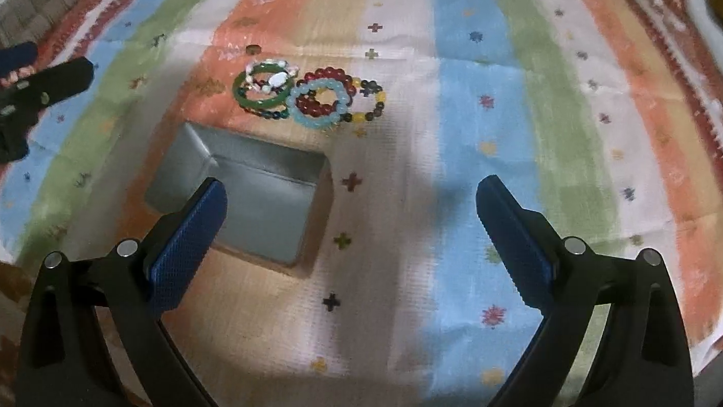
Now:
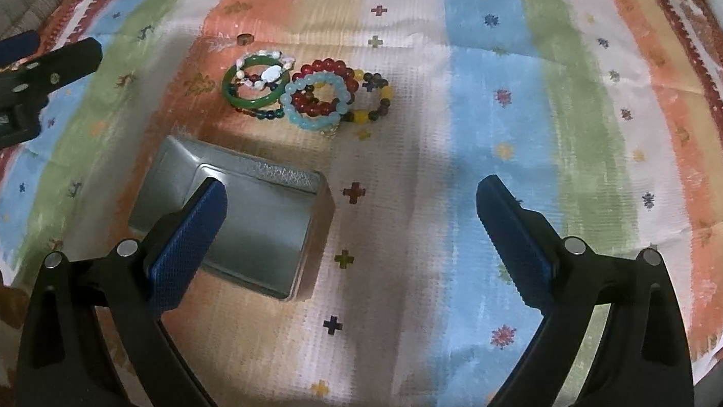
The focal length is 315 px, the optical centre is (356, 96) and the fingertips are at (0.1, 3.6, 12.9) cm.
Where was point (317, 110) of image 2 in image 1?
[319, 111]
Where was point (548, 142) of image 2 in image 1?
[528, 141]
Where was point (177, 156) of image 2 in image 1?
[191, 146]
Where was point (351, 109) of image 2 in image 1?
[350, 111]
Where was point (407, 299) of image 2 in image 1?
[401, 277]
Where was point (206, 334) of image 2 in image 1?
[208, 314]
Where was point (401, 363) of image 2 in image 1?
[396, 339]
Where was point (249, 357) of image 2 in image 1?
[249, 334]
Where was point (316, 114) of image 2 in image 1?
[318, 115]
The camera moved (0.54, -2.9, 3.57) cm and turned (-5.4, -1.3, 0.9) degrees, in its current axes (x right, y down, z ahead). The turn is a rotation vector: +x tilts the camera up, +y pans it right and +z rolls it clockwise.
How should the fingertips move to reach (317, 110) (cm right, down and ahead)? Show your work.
Match in image 1: (319, 111)
Lens distortion: small
Corrected for the turn = (319, 111) rotated by (5.4, 1.3, -0.9) degrees = (326, 82)
Disparity in y = 82 - 110 = -28 px
Pixels from centre = 82 - 96 = -14 px
Depth = (focal length * move down - pixels from centre * move ahead) / disparity = (315 * (-2.9) - (-14) * 3.57) / (-28) = (-913.5 - (-49.98)) / (-28) = -863.52 / (-28) = 30.8 cm
Right of the camera = (x - centre x) * depth / focal length = (317 - 356) * 30.8 / 315 = -3.8 cm
Down from the camera = (y - centre y) * depth / focal length = (110 - 96) * 30.8 / 315 = 1.4 cm
From the fingertips = (right, down, depth) - fingertips = (-3.8, 1.4, 30.8) - (0.1, 3.6, 12.9) = (-3.9, -2.2, 17.9) cm
Between the fingers? no
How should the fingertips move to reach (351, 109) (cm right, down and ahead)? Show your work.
Match in image 1: (350, 111)
Lens distortion: small
Corrected for the turn = (350, 111) rotated by (5.4, 1.3, -0.9) degrees = (357, 81)
Disparity in y = 81 - 109 = -28 px
Pixels from centre = 81 - 96 = -15 px
Depth = (focal length * move down - pixels from centre * move ahead) / disparity = (315 * (-2.9) - (-15) * 3.57) / (-28) = (-913.5 - (-53.55)) / (-28) = -859.95 / (-28) = 30.7 cm
Right of the camera = (x - centre x) * depth / focal length = (351 - 356) * 30.7 / 315 = -0.5 cm
Down from the camera = (y - centre y) * depth / focal length = (109 - 96) * 30.7 / 315 = 1.3 cm
From the fingertips = (right, down, depth) - fingertips = (-0.5, 1.3, 30.7) - (0.1, 3.6, 12.9) = (-0.6, -2.3, 17.8) cm
Between the fingers? no
